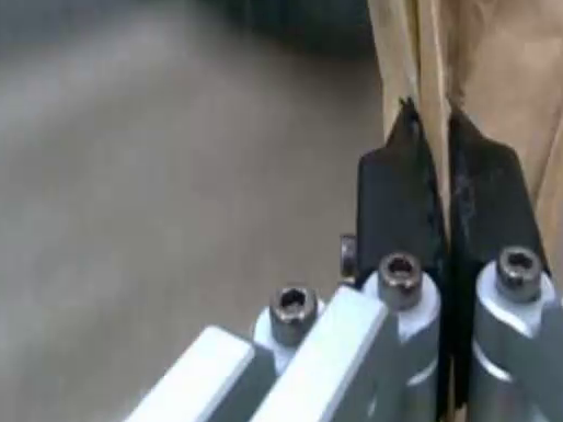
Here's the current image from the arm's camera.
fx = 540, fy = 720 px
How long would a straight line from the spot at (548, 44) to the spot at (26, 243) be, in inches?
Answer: 24 inches
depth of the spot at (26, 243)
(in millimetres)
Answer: 634 millimetres
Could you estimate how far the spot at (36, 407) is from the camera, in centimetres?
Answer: 53 centimetres
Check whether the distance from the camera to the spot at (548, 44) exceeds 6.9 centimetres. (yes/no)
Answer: yes
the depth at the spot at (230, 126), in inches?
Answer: 26 inches
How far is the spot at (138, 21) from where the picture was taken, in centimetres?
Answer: 80 centimetres
